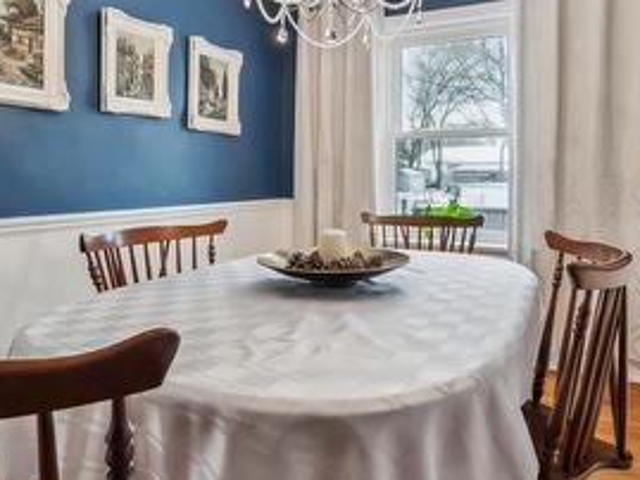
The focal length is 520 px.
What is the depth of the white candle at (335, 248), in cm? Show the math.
Edges: (333, 228), (333, 262)
Physical size: about 10.0 cm
Size in pixels = 262 - 228 = 34 px
Depth = focal length * physical size / size in pixels = 520 * 10.0 / 34 = 152.9 cm
